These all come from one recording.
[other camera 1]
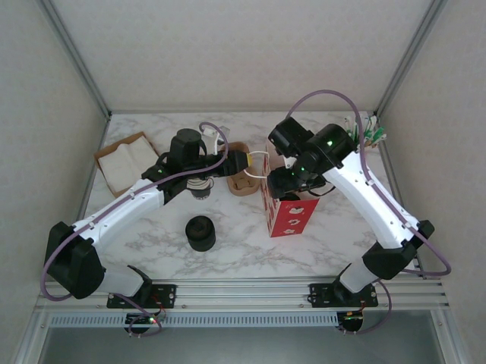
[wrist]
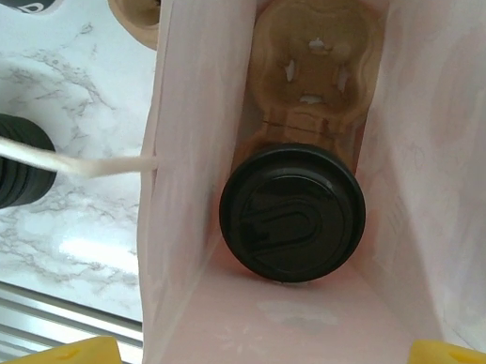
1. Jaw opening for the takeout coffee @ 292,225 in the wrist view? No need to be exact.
3 in
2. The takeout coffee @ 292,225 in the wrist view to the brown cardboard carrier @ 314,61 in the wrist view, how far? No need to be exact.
8 in
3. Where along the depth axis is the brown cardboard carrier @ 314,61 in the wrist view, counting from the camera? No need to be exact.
14 in
